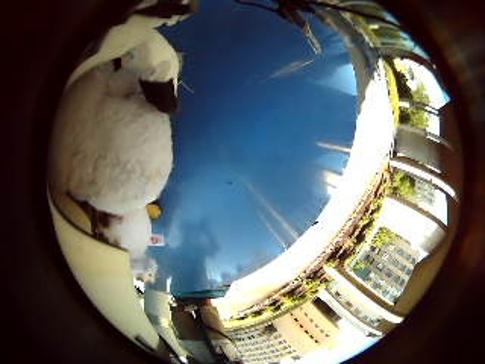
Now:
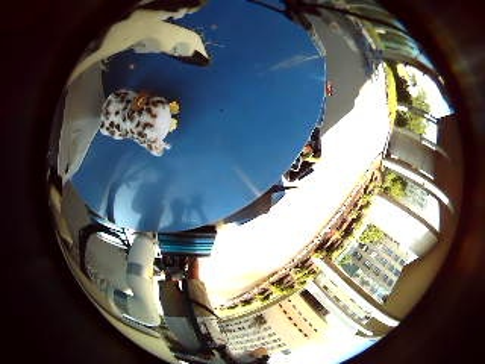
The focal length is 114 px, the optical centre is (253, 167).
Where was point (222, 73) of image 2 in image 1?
[223, 114]
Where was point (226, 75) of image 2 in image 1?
[231, 116]
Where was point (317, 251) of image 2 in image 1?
[329, 260]
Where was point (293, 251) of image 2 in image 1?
[305, 262]
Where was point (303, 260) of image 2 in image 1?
[315, 270]
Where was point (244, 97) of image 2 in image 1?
[266, 153]
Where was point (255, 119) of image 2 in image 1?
[281, 182]
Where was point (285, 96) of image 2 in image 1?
[320, 136]
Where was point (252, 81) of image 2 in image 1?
[276, 121]
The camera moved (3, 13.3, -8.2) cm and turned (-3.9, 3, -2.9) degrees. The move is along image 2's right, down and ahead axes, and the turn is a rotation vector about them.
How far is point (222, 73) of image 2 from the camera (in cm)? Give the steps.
Same point in image 1: (223, 114)
Lens distortion: too large to triangulate
Depth ≈ 19.5 cm
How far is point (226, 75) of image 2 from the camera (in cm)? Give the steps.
Same point in image 1: (231, 116)
Lens distortion: too large to triangulate
Depth ≈ 20.0 cm
